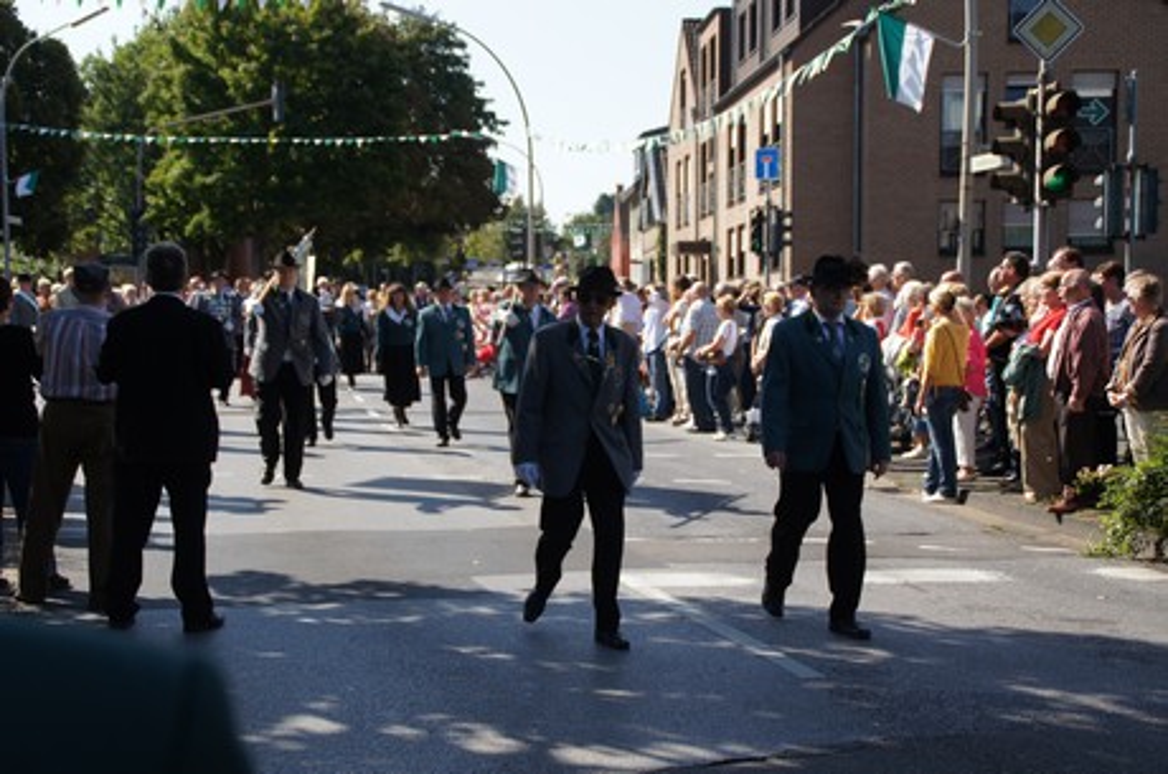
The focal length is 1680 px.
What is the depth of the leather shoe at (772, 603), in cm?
830.0
